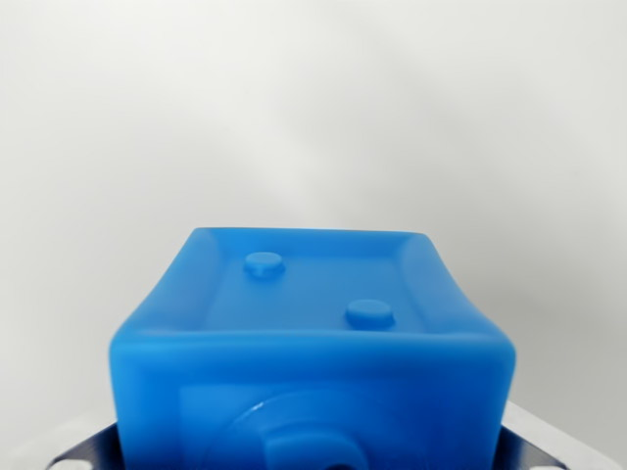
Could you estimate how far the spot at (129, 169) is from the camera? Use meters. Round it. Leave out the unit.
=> 0.24
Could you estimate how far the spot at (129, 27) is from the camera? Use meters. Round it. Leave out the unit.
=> 0.23
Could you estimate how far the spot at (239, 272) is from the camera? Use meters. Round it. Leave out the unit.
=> 0.09
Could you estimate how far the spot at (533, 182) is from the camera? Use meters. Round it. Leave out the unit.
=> 0.25
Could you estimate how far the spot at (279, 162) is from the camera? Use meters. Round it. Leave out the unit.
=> 0.24
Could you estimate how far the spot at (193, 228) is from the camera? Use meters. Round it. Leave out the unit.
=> 0.25
